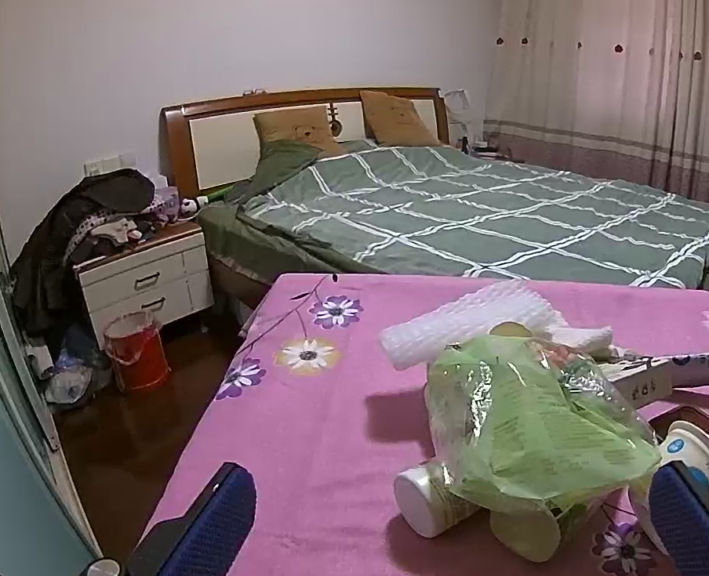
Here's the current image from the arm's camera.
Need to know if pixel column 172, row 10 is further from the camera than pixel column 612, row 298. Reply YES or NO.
YES
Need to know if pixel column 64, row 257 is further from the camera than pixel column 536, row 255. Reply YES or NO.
YES
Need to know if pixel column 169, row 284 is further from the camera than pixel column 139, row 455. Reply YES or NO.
YES
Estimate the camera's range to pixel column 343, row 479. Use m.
0.34 meters
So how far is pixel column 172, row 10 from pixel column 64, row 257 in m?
1.24 meters
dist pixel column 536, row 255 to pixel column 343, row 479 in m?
1.05 meters
